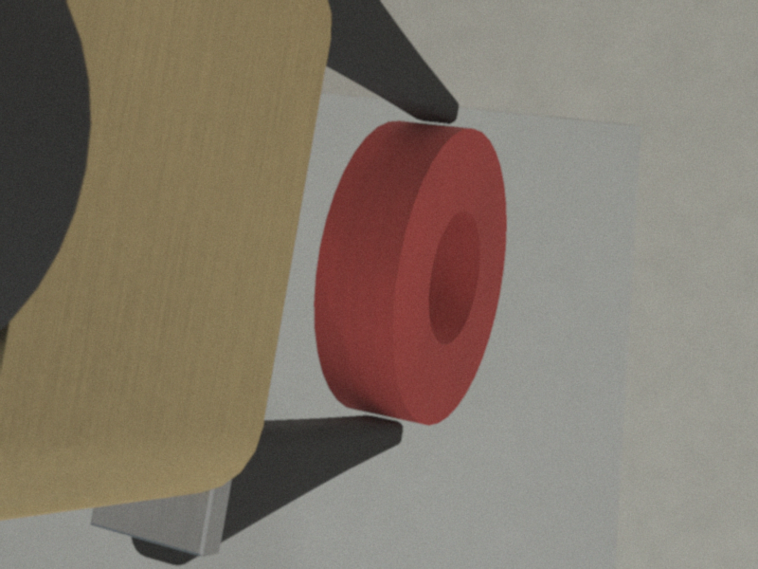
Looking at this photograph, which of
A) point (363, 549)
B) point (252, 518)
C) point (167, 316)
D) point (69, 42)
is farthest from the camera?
point (363, 549)

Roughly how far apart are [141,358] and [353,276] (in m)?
0.10

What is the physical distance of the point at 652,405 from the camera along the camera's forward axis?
1.36m

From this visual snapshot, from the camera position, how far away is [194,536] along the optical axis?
0.650 ft

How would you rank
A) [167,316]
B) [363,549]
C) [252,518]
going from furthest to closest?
[363,549], [252,518], [167,316]

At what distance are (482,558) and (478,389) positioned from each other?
83 millimetres

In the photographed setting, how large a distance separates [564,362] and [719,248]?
0.85 m

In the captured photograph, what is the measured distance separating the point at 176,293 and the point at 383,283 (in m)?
0.10

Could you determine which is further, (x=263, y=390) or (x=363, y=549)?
(x=363, y=549)

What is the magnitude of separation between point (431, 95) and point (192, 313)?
115 mm

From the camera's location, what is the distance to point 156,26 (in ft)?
0.50

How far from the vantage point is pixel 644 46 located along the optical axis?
1.48 meters

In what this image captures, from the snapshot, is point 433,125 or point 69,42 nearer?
point 69,42

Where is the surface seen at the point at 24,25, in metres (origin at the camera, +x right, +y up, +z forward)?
(-0.036, 0.026, 0.123)

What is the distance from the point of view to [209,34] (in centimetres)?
16.4

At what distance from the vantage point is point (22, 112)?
121mm

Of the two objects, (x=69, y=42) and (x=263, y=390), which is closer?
(x=69, y=42)

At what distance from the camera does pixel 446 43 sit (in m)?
1.48

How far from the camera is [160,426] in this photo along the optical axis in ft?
0.55

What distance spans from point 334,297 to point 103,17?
0.417ft

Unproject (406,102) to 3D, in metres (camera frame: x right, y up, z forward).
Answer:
(0.006, 0.040, 0.268)

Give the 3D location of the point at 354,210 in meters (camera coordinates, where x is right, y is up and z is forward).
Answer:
(-0.005, 0.016, 0.264)

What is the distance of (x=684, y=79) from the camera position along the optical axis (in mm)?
1465
